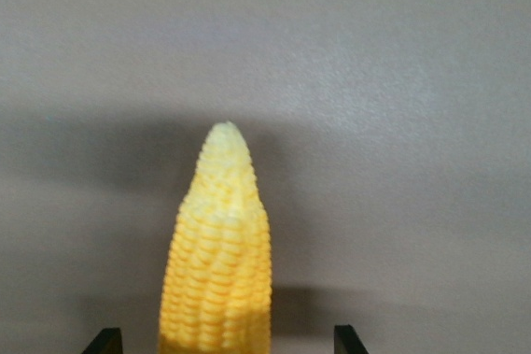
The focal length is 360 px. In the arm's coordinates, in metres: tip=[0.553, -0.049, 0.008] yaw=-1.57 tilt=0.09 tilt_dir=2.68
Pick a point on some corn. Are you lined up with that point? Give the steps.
Corn: pixel (216, 283)
Where the gripper would land: (229, 331)
Offset right in the image ≈ -0.001 m
Offset up in the image ≈ 0.038 m
Image right, in the arm's axes = (cos(yaw), sin(yaw)) = (cos(-1.57), sin(-1.57)) = (0.001, -1.000)
Image up, in the arm's axes = (-sin(yaw), cos(yaw)) = (1.000, 0.001)
Move = offset right × image right + offset up × image up = -0.001 × (0.001, -1.000) + 0.038 × (1.000, 0.001) = (0.038, 0.001) m
Goal = tip + move = (0.553, -0.049) + (0.038, 0.001) = (0.591, -0.048) m
Length of the move = √(0.038² + 0.001²) = 0.038 m
Lined up (within 0.02 m)? 0.038 ≥ 0.02, so no
